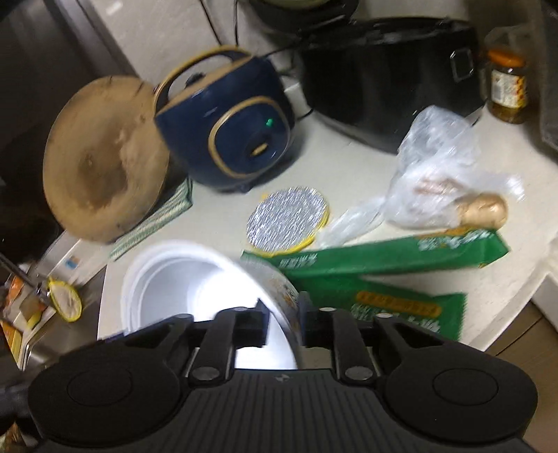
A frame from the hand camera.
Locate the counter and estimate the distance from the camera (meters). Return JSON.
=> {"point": [348, 167], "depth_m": 0.36}
